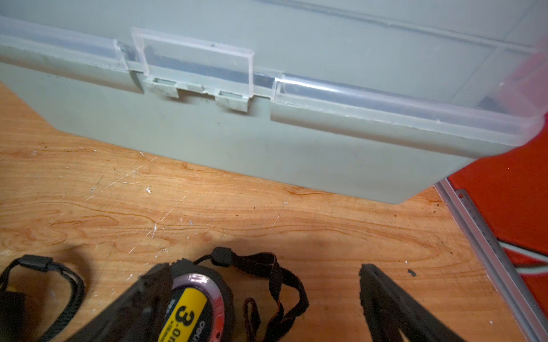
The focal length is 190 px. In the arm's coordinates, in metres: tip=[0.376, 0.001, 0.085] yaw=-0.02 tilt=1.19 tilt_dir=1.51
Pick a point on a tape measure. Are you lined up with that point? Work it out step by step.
Tape measure: pixel (200, 308)
Spot straight below the gripper: (260, 301)
Error right in the image ≈ -0.037 m
Error up in the image ≈ -0.009 m
Image right, in the arm's axes = (cos(yaw), sin(yaw)) = (cos(-0.02), sin(-0.02)) = (1.000, -0.020)
Image up, in the arm's axes = (-sin(yaw), cos(yaw)) = (0.020, 1.000)
Move = error right × image right + error up × image up = -0.037 × (1.000, -0.020) + (-0.009) × (0.020, 1.000) = (-0.037, -0.008) m
Goal = tip + move = (0.376, 0.001) + (-0.037, -0.008) = (0.339, -0.007) m
Length of the move = √((-0.037)² + (-0.008)²) = 0.038 m
Lined up (within 0.02 m)? 0.038 ≥ 0.02, so no
